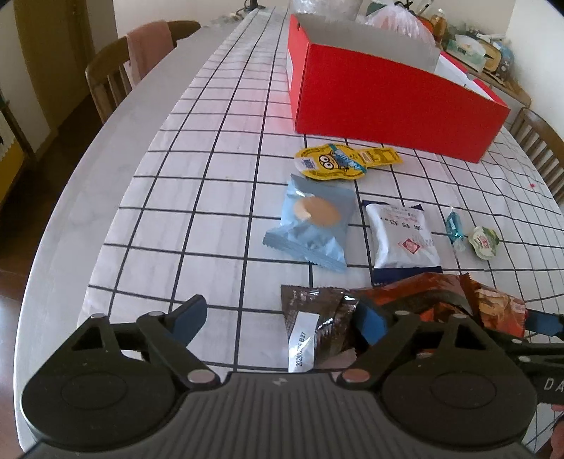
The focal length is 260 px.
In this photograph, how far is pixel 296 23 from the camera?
0.840ft

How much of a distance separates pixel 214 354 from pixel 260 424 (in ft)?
0.38

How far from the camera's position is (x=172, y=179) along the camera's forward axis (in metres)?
0.22

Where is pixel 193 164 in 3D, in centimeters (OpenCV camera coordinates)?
(-8.1, -6.7, 23.6)

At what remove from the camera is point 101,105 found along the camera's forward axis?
499 millimetres

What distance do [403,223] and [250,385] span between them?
7.23 inches

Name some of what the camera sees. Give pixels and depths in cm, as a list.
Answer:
- table [106, 170]: 22.7 cm
- box [388, 95]: 22.2 cm
- brown bag [314, 328]: 12.3 cm

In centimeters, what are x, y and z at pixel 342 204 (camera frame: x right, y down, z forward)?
(5.3, -2.5, 21.4)

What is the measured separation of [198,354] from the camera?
14.6 cm

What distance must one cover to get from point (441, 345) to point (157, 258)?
0.18m

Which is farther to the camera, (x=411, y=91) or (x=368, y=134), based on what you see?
(x=368, y=134)

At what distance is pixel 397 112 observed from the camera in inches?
9.43

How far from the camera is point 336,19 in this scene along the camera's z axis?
11.95 inches

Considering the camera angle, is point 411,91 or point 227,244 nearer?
point 227,244

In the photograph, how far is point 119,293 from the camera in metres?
0.16

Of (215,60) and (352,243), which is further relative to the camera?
(215,60)

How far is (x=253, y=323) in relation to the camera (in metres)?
0.16

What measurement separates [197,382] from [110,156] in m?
0.28
